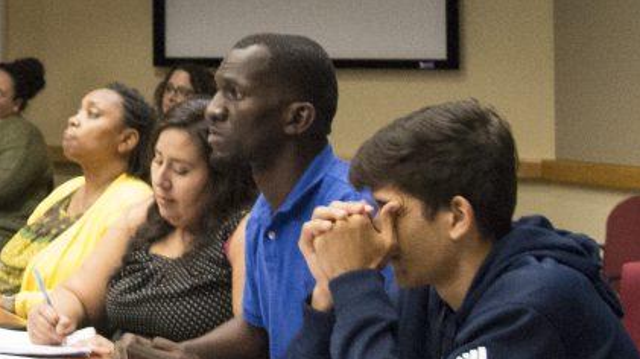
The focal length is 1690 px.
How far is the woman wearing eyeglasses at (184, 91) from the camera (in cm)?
632.0
